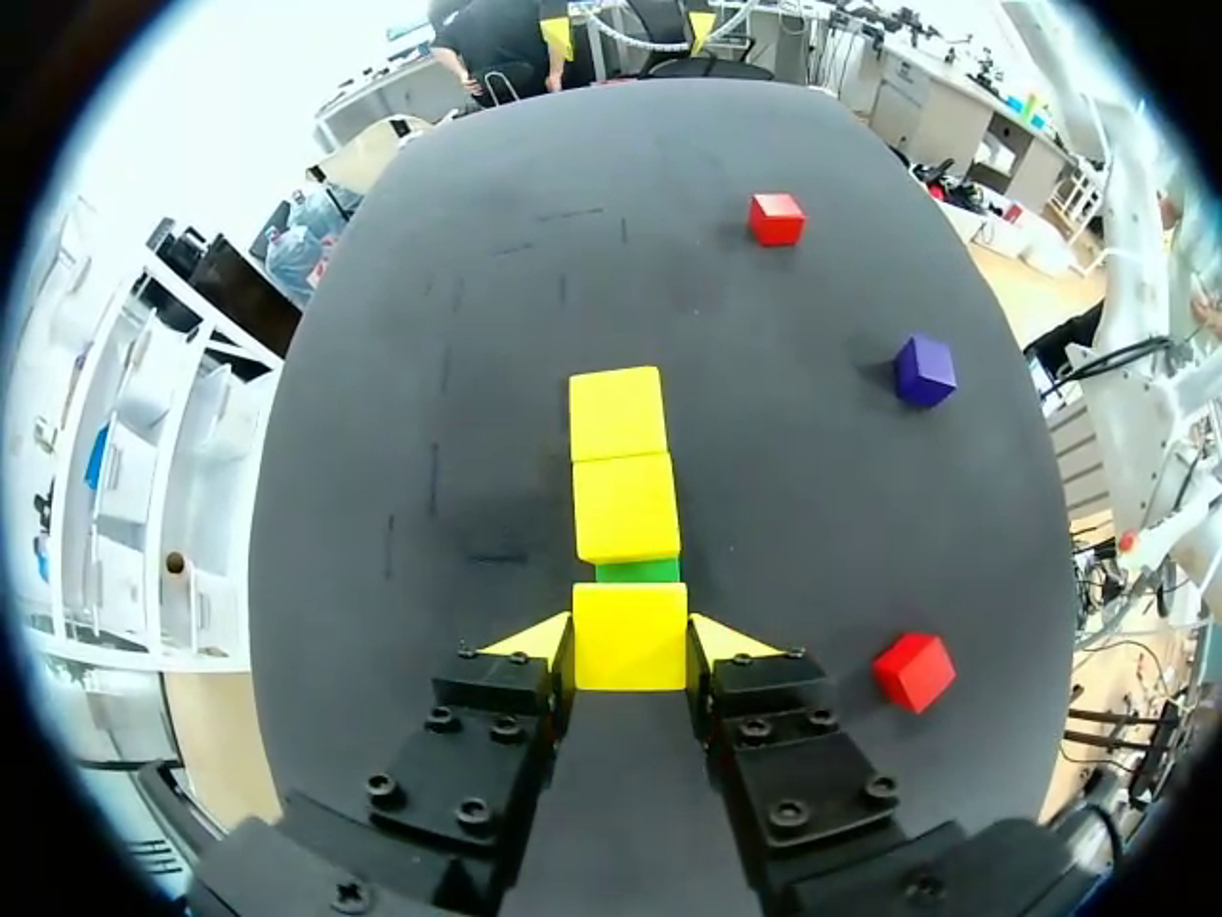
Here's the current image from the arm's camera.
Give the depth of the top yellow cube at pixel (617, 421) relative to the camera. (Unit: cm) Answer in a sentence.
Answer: The z-distance from the camera to the top yellow cube at pixel (617, 421) is 13cm.
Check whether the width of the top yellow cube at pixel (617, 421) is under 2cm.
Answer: no
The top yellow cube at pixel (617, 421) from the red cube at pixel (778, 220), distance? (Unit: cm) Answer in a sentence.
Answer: From the top yellow cube at pixel (617, 421) to the red cube at pixel (778, 220) it is 22cm.
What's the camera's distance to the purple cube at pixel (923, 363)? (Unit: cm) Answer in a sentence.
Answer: The camera sees the purple cube at pixel (923, 363) at a depth of 18cm.
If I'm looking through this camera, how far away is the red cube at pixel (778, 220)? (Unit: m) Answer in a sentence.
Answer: The camera sees the red cube at pixel (778, 220) at a depth of 0.23m.
